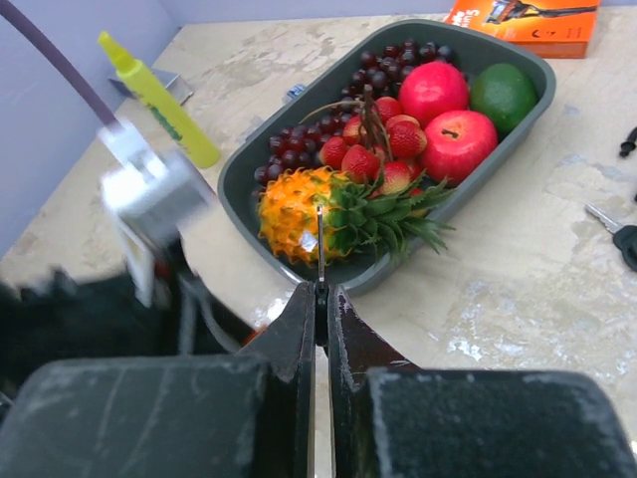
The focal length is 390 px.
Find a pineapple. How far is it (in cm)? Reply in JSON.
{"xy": [361, 218], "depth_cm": 34.4}
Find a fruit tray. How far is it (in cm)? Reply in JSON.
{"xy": [479, 50], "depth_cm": 45.3}
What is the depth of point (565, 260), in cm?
36.1
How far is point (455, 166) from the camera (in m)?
0.382
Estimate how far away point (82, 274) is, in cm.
56.7
